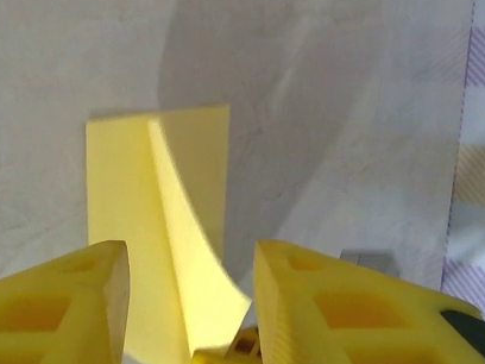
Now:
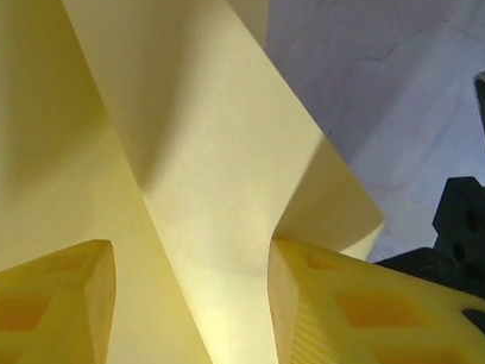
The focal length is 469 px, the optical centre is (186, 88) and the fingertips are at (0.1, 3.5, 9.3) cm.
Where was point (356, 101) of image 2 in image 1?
[258, 223]
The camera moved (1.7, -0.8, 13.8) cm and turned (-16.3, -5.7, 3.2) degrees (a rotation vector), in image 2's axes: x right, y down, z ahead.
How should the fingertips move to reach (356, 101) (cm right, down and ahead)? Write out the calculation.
Same point in image 1: (258, 223)
Lens distortion: small
Corrected for the turn = (258, 223) rotated by (16.3, 5.7, -3.2) degrees = (307, 82)
Shift in x = 307 - 356 = -49 px
Pixels from centre = 307 - 186 = 121 px
Depth = (focal length · move right - pixels from centre · move ahead) / shift = (469 · 1.7 - 121 · 13.8) / (-49) = (797.3 - 1669.8) / (-49) = -872.5 / (-49) = 17.8 cm
Right of the camera = (x - centre x) · depth / focal length = (356 - 186) · 17.8 / 469 = 6.5 cm
Down from the camera = (y - centre y) · depth / focal length = (101 - 88) · 17.8 / 469 = 0.5 cm
Offset = (right, down, depth) - fingertips = (6.5, 0.5, 17.8) - (0.1, 3.5, 9.3) = (6.4, -3.0, 8.5) cm
If I closed now, would that point be between the fingertips? no
